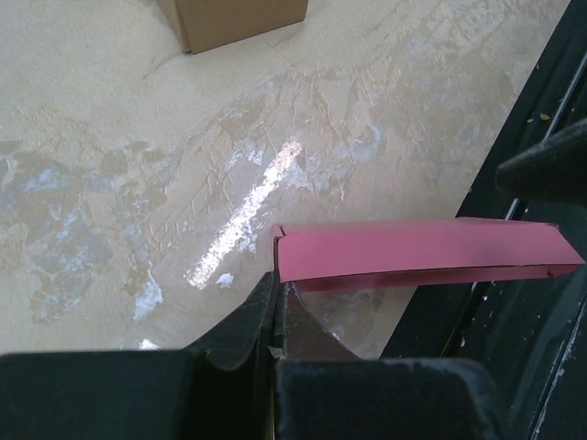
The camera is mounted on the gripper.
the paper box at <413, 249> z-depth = 0.151 m
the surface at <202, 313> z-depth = 0.218 m
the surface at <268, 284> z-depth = 0.128 m
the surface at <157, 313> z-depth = 0.215 m
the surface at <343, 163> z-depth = 0.250 m
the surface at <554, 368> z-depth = 0.228 m
